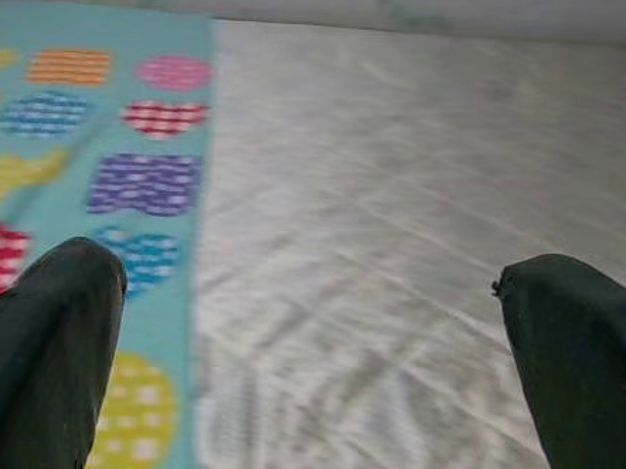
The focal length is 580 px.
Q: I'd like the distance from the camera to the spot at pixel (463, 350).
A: 0.580 m
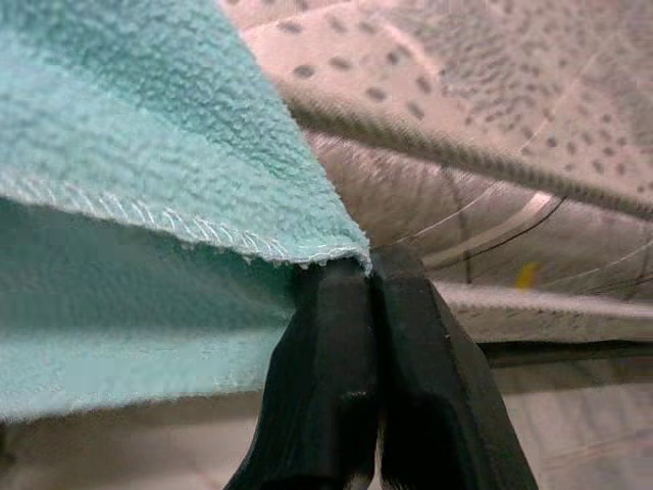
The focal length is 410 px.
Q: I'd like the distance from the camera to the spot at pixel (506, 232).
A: 0.191 m
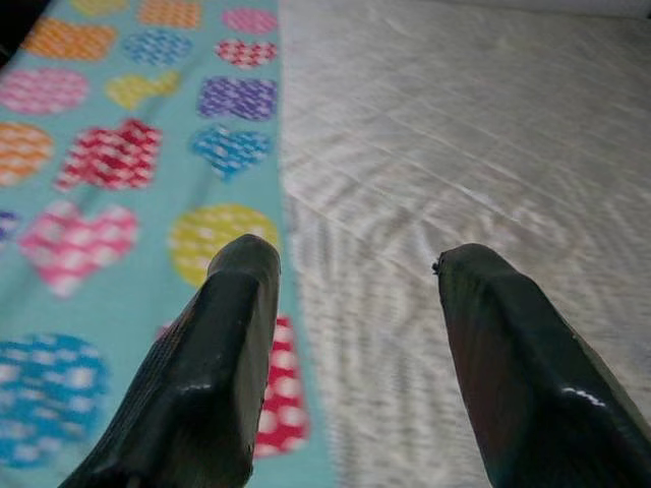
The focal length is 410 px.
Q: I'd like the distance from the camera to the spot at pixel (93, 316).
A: 0.427 m
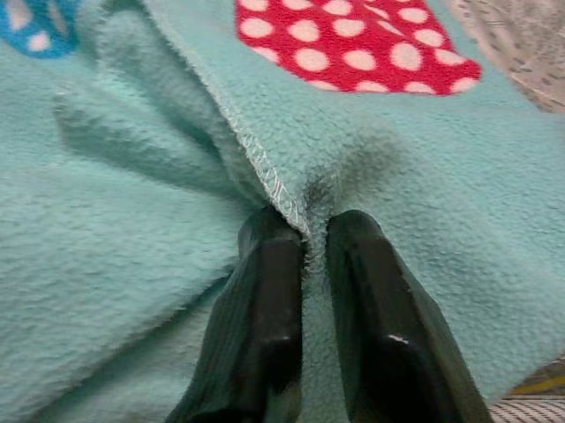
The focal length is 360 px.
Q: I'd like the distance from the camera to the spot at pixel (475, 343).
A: 0.087 m
